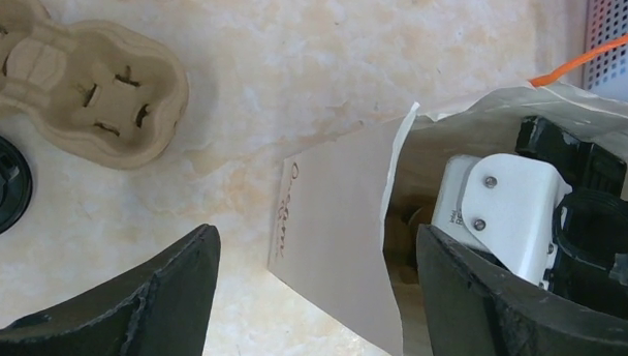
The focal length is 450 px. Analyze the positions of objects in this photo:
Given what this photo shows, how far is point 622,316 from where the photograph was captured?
0.20 metres

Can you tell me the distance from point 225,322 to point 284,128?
19.6cm

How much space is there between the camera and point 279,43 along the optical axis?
459mm

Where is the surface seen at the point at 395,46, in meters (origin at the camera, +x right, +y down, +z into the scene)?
(0.090, -0.147, 0.496)

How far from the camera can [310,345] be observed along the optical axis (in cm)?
44.3

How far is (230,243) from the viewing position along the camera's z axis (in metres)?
0.43

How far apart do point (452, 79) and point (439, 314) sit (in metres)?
0.44

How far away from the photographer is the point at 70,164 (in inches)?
15.59

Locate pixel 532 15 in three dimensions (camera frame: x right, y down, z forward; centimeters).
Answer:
(27.4, -20.4, 55.4)

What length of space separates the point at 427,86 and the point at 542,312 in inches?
17.80

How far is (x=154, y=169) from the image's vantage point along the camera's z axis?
416mm

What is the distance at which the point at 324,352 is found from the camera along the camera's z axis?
0.45 meters

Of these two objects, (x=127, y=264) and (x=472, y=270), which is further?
(x=127, y=264)

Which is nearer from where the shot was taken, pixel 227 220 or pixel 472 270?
pixel 472 270

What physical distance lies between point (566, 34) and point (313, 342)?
19.33 inches

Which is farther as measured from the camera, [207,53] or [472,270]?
[207,53]

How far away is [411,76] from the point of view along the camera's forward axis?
499mm
